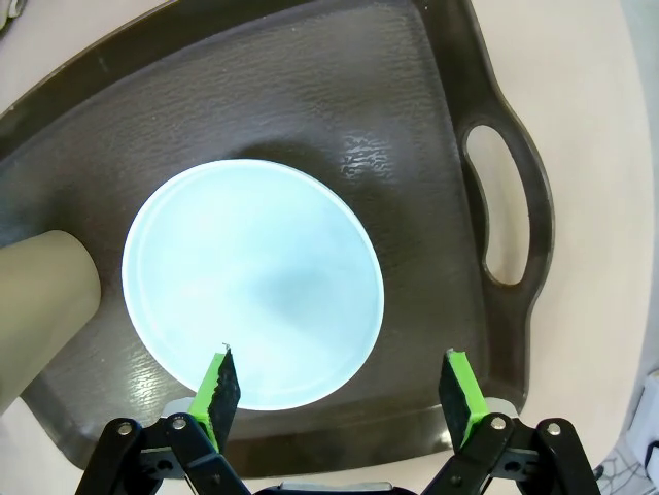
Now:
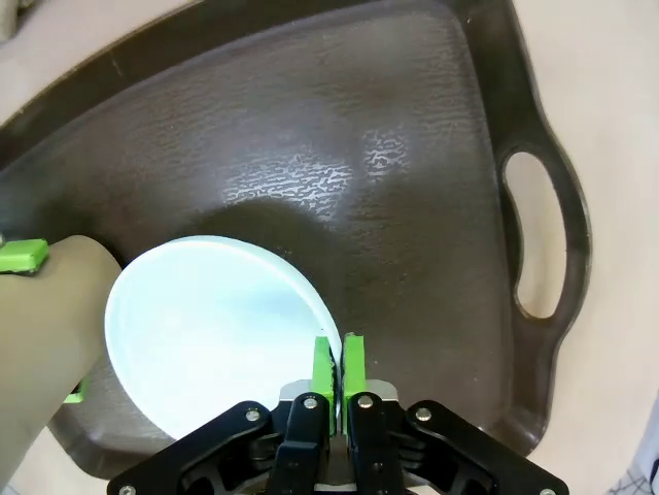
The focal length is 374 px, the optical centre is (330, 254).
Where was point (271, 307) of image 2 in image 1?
[250, 280]
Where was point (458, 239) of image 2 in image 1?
[425, 212]
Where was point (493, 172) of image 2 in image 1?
[455, 147]
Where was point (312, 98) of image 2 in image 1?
[283, 85]
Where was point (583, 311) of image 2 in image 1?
[553, 280]
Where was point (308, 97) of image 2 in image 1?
[279, 85]
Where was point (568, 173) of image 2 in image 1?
[525, 142]
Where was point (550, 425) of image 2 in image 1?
[531, 396]
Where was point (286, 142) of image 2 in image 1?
[260, 127]
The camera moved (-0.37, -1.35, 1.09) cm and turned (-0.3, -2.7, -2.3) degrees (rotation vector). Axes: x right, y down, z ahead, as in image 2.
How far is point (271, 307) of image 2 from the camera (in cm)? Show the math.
Match in image 1: (250, 280)
Lens distortion: small
With the camera's turn undone = (250, 280) rotated by (0.3, 2.7, 2.3) degrees = (267, 275)
Shift in y = 275 - 307 = -32 px
Pixels from centre = 275 - 254 = 21 px
Depth = (focal length × move down - pixels from centre × move ahead) / shift = (374 × (-1.35) - 21 × 1.09) / (-32) = (-504.9 - 22.89) / (-32) = -527.79 / (-32) = 16.5 cm
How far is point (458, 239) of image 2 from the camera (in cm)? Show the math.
Match in image 1: (425, 212)
Lens distortion: small
With the camera's turn undone = (425, 212) rotated by (0.3, 2.7, 2.3) degrees = (446, 214)
Shift in y = 214 - 239 = -25 px
Pixels from centre = 214 - 254 = -40 px
Depth = (focal length × move down - pixels from centre × move ahead) / shift = (374 × (-1.35) - (-40) × 1.09) / (-25) = (-504.9 - (-43.6)) / (-25) = -461.3 / (-25) = 18.5 cm
